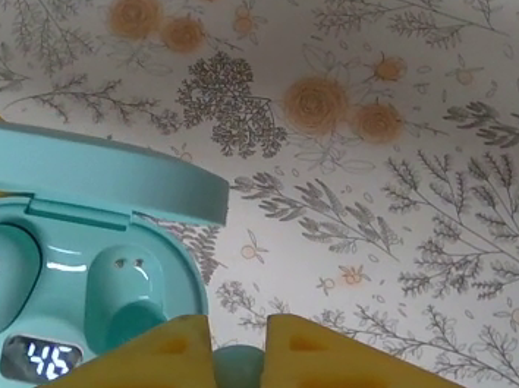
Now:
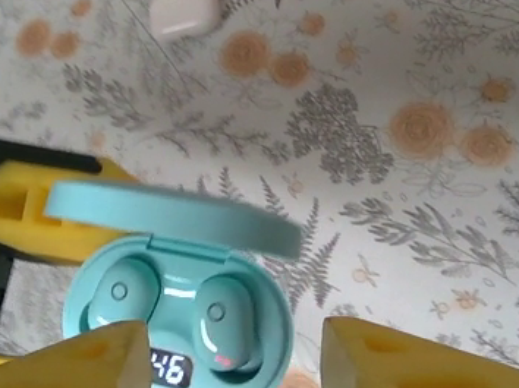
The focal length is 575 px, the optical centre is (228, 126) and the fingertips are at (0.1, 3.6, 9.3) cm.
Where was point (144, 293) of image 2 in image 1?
[21, 268]
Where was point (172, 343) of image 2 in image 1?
[55, 330]
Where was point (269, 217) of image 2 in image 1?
[191, 169]
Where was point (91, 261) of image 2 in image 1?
out of view
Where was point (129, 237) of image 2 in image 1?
[2, 199]
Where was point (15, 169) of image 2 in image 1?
out of view
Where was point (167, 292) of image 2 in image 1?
[51, 266]
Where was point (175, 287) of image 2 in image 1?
[61, 260]
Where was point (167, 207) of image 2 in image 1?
[58, 154]
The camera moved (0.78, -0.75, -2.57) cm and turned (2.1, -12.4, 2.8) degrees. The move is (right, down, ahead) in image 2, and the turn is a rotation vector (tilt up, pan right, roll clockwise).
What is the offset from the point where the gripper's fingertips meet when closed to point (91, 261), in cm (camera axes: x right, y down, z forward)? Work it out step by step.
Match in image 1: out of view, so can't triangulate
Estimated depth ≈ 14.8 cm
Right of the camera = (x - centre x) · depth / focal length = (91 - 228) · 14.8 / 575 = -3.5 cm
Down from the camera = (y - centre y) · depth / focal length = (261 - 126) · 14.8 / 575 = 3.5 cm
From the fingertips = (right, down, depth) - fingertips = (-3.5, 3.5, 14.8) - (0.1, 3.6, 9.3) = (-3.6, -0.1, 5.5) cm
Between the fingers? no
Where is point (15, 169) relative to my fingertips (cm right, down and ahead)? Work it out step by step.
Match in image 1: out of view, so can't triangulate
Estimated depth ≈ 15.4 cm
Right of the camera = (x - centre x) · depth / focal length = (15 - 228) · 15.4 / 575 = -5.7 cm
Down from the camera = (y - centre y) · depth / focal length = (169 - 126) · 15.4 / 575 = 1.2 cm
From the fingertips = (right, down, depth) - fingertips = (-5.7, 1.2, 15.4) - (0.1, 3.6, 9.3) = (-5.8, -2.4, 6.1) cm
Between the fingers? no
